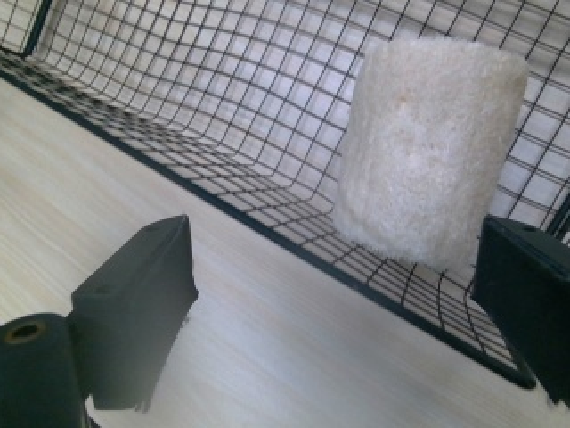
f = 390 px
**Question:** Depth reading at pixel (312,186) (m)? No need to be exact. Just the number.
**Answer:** 0.21

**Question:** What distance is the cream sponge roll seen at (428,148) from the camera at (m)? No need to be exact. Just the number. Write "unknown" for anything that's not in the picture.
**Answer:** 0.13

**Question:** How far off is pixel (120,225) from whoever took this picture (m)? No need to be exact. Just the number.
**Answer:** 0.27

